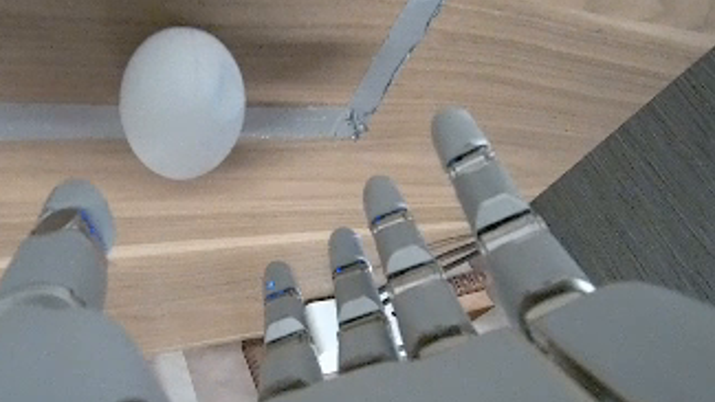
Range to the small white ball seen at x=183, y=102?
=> 15.2cm
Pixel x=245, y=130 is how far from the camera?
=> 23.6cm
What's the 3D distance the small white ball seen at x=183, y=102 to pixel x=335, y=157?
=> 13.8cm
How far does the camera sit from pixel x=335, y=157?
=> 28.3cm
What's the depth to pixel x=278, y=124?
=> 24.3cm
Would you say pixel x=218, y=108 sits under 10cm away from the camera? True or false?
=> false
